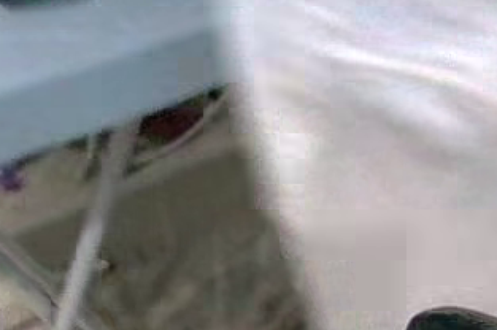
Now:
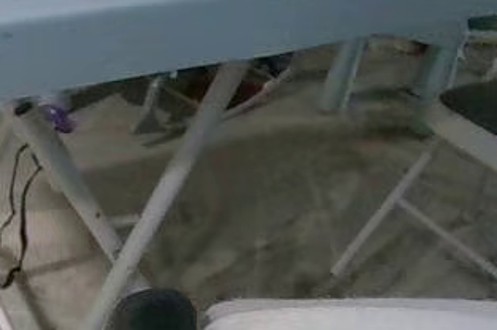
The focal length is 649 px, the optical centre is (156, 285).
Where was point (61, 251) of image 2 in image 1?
[21, 312]
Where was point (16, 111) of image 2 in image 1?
out of view
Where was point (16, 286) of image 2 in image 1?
out of view
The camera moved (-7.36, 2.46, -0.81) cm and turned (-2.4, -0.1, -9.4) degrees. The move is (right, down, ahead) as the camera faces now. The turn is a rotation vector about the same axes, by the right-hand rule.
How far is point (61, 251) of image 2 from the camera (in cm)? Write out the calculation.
In image 1: (21, 312)
Lens distortion: small
With the camera's turn undone = (21, 312) rotated by (2.4, 0.1, 9.4) degrees = (22, 263)
Disparity in x = 22 - 61 = -39 px
Pixels from centre = 22 - 156 = -134 px
Depth = (focal length * move right - pixels from centre * move ahead) / disparity = (649 * (-7.36) - (-134) * (-0.81)) / (-39) = (-4776.64 - 108.54) / (-39) = -4885.18 / (-39) = 125.3 cm
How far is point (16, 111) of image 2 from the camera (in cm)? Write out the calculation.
In image 1: out of view, so can't triangulate
Depth by eye ≈ 62.9 cm
